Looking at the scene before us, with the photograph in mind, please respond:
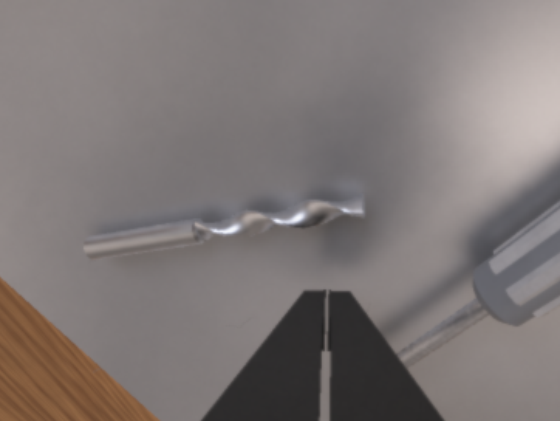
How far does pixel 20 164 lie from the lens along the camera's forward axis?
0.163 m

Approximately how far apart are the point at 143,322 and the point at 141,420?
0.257 ft

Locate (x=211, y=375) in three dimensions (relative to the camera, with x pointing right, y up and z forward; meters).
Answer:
(-0.030, -0.075, 0.202)

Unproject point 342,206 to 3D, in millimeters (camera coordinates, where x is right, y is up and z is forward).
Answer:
(19, 1, 131)

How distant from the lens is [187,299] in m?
0.179

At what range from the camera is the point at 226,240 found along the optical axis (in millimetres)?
158

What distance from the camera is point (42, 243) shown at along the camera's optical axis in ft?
0.595

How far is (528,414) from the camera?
0.168m

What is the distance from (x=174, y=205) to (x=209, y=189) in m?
0.015

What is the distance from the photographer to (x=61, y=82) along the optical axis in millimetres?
142

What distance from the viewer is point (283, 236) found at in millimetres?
151

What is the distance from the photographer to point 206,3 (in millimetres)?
119

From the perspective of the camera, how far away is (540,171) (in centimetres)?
11.7

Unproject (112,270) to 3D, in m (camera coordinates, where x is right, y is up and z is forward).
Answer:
(-0.063, -0.024, 0.180)
